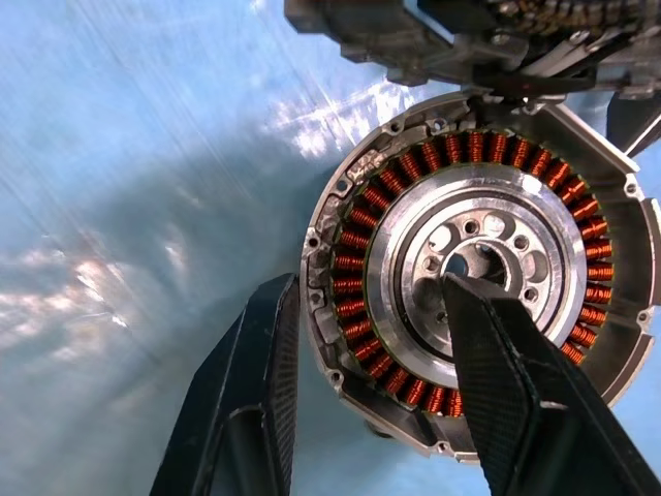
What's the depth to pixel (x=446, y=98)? 10.1 cm
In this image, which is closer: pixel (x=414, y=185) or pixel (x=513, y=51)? pixel (x=513, y=51)
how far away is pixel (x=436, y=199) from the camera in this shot 10.4 cm
